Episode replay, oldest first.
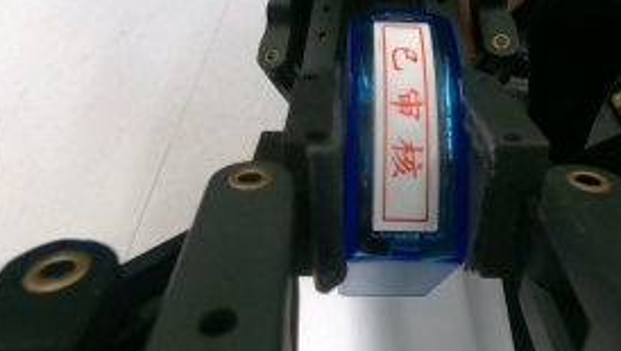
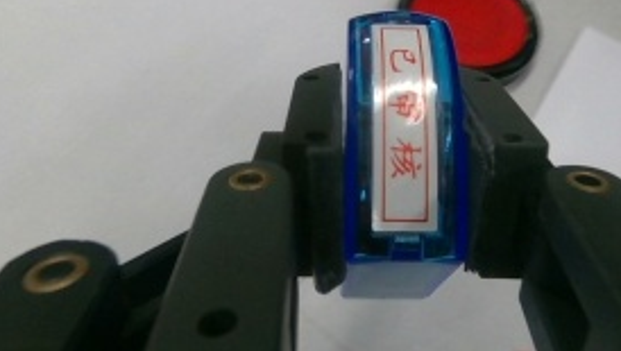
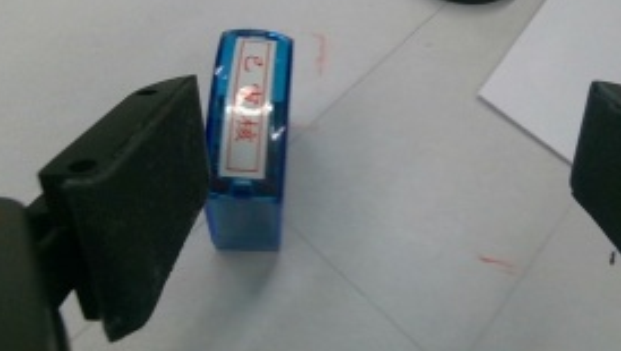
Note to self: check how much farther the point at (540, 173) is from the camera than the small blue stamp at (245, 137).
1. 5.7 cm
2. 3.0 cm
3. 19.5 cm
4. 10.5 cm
1.

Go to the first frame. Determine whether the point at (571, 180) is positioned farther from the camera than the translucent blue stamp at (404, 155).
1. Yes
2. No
2.

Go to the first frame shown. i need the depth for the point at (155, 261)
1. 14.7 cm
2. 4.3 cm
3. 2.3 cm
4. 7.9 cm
4.

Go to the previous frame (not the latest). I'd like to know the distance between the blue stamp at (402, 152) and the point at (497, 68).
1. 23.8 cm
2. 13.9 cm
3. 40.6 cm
2.

